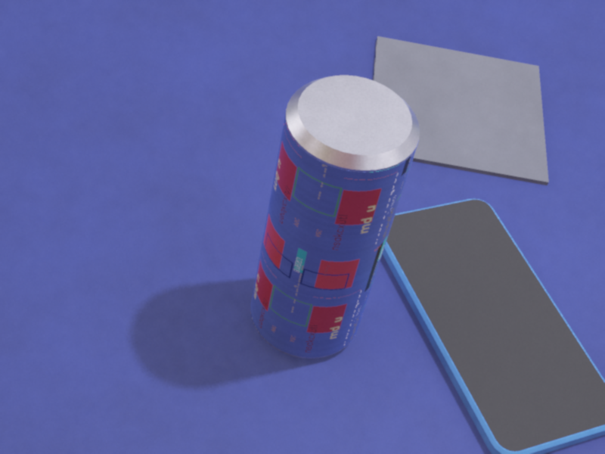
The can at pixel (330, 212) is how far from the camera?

39 cm.

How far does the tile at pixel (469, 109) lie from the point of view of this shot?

61 cm.

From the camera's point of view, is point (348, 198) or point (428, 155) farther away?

Point (428, 155).

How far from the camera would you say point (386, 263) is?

52 cm.

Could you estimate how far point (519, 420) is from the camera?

46 cm.

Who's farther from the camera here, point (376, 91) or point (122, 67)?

Point (122, 67).

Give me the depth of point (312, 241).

41 cm.

